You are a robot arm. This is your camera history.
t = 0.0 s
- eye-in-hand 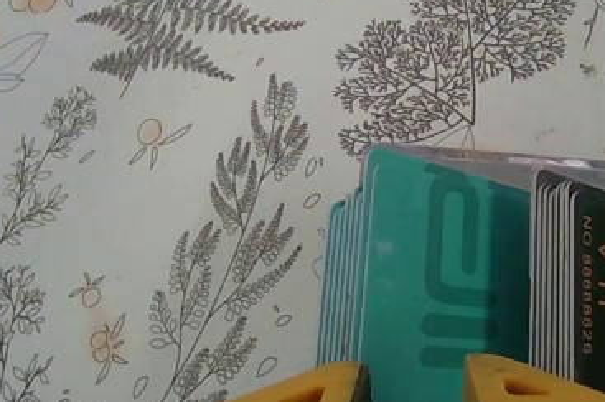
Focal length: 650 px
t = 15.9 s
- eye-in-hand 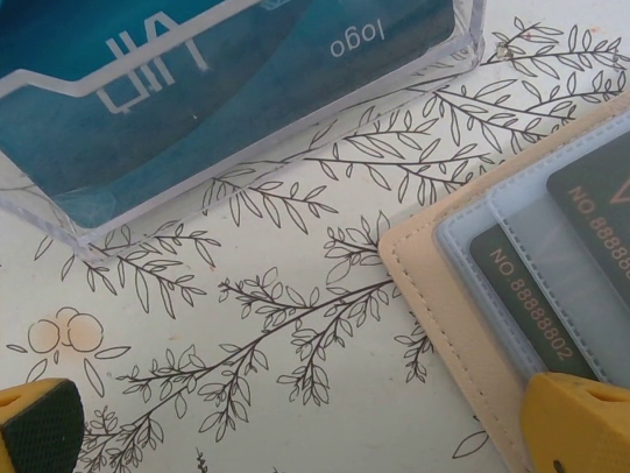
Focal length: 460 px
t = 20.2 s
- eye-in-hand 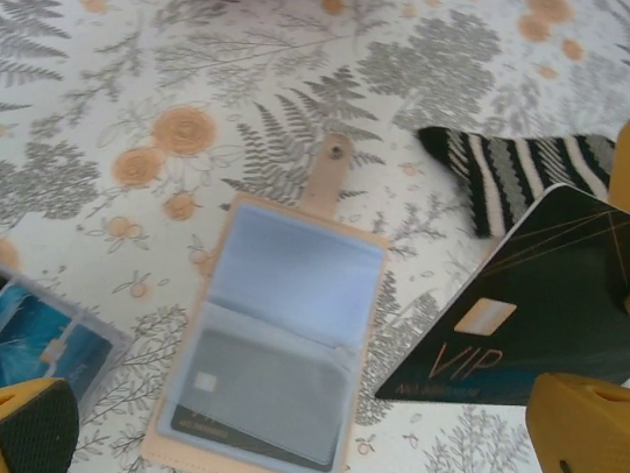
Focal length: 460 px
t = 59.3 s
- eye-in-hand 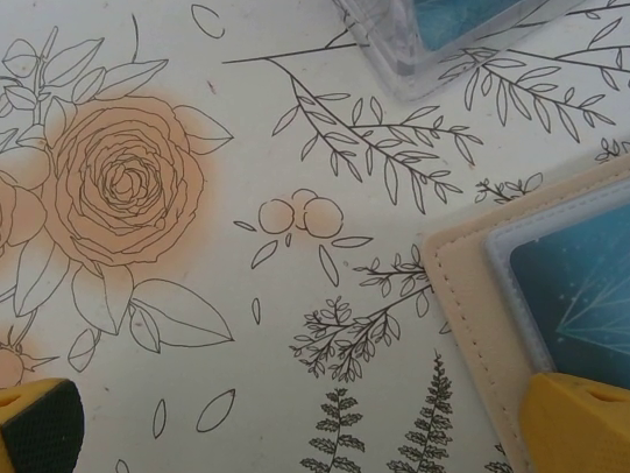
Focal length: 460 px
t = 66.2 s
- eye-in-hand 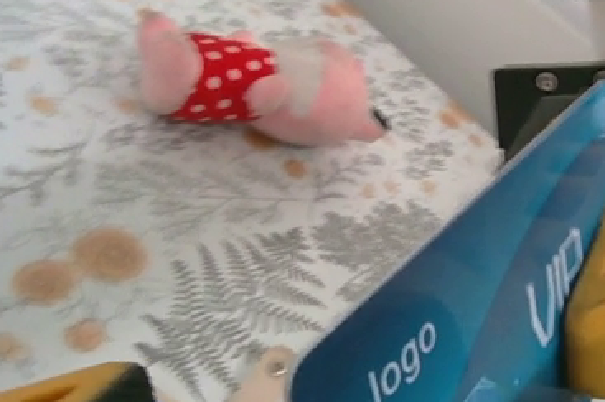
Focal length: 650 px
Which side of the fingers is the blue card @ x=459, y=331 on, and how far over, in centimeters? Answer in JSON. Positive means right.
{"right_cm": 0.5}
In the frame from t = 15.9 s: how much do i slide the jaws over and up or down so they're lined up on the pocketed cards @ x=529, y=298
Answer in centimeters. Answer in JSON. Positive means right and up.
{"right_cm": 4.8, "up_cm": 1.8}
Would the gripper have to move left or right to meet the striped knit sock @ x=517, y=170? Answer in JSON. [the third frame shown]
{"result": "right"}
